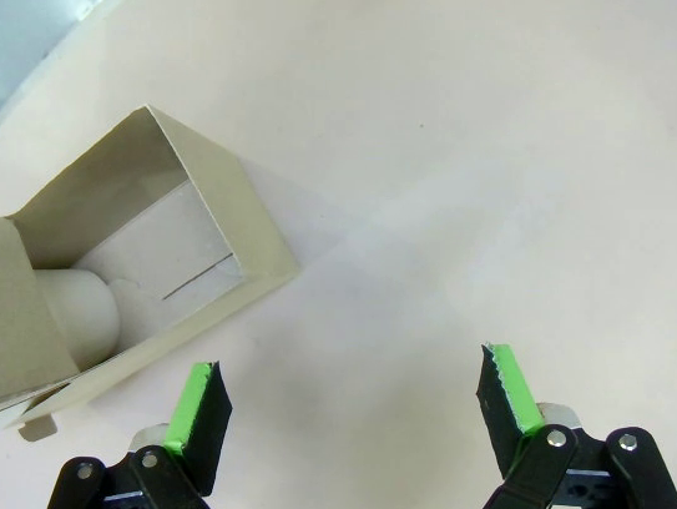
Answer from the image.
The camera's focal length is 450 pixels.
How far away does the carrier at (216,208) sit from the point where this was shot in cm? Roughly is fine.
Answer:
17 centimetres
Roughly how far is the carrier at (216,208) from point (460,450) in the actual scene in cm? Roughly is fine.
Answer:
18 centimetres
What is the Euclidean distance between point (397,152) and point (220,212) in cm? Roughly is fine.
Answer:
12 centimetres
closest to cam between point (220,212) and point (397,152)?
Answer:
Point (220,212)
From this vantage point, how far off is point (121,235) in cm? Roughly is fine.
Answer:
27 centimetres
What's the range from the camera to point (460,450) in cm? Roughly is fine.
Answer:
23 centimetres
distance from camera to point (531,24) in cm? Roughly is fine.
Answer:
24 centimetres
